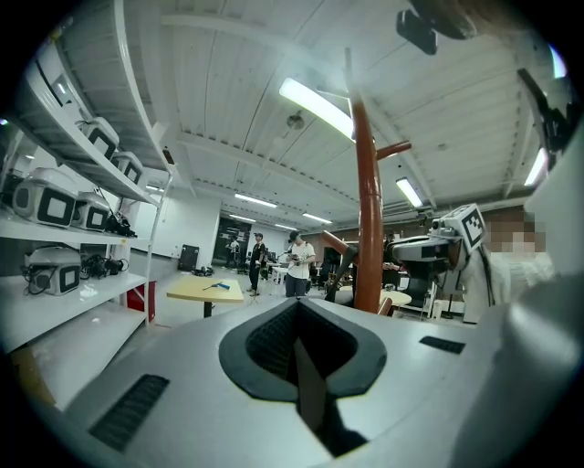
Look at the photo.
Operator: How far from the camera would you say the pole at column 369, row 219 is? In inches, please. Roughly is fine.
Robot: approx. 6 inches
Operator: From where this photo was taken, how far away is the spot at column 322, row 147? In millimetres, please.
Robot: approx. 1984 millimetres
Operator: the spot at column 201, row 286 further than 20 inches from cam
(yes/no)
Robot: yes
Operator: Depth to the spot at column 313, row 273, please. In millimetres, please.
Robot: approx. 5378 millimetres
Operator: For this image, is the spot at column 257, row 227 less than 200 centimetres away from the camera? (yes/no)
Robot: no
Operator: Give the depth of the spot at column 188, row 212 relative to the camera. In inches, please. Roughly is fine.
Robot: approx. 163 inches
